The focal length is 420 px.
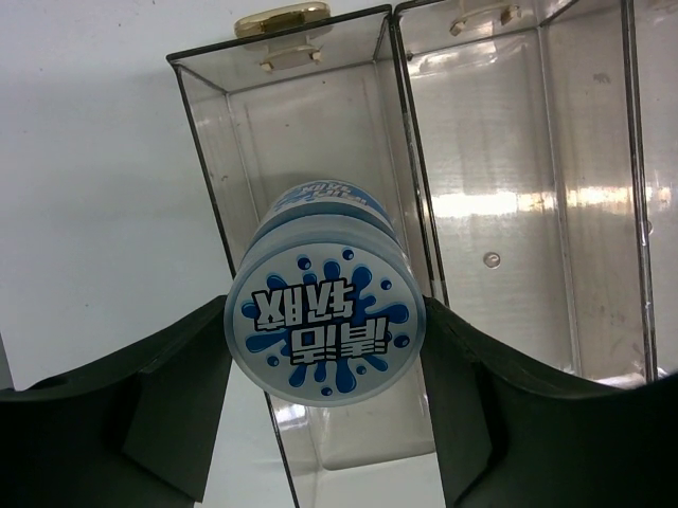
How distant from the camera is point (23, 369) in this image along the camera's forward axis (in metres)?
0.236

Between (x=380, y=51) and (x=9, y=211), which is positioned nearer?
(x=380, y=51)

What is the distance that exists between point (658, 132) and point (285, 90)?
185 mm

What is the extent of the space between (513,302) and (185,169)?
18.5 centimetres

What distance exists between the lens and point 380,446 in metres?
0.243

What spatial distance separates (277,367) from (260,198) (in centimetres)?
11.1

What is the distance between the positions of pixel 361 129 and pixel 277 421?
16.7 cm

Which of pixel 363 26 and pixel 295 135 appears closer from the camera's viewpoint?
pixel 363 26

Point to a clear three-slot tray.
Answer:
(498, 212)

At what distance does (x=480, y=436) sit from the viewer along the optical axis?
82 mm

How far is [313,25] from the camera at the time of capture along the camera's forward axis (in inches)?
5.58

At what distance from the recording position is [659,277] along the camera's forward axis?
0.719 ft

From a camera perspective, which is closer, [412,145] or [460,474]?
[460,474]

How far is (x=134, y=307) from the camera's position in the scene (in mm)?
227

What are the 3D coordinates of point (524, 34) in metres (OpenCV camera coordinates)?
(0.086, -0.104, 0.194)

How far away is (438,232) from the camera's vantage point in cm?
21.4

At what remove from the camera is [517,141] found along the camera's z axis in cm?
20.5

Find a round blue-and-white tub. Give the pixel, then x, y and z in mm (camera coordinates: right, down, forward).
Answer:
(323, 343), at (-6, 26, 121)

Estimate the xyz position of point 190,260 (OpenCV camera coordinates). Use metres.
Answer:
(-0.082, 0.003, 0.221)
